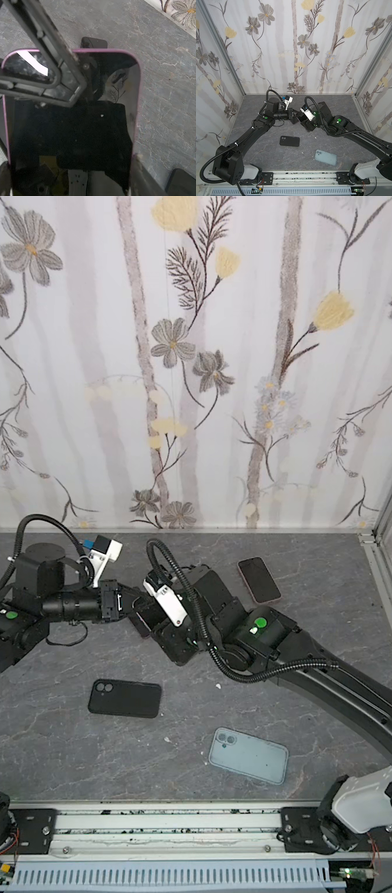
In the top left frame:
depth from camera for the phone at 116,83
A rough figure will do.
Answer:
Roughly 0.09 meters.
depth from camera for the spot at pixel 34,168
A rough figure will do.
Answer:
Roughly 0.09 meters.
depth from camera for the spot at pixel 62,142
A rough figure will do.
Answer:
Roughly 0.09 meters.
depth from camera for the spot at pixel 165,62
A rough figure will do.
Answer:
Roughly 0.44 meters.
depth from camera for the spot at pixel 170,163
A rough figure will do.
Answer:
Roughly 0.37 meters.
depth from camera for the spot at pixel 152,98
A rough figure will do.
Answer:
Roughly 0.40 meters.
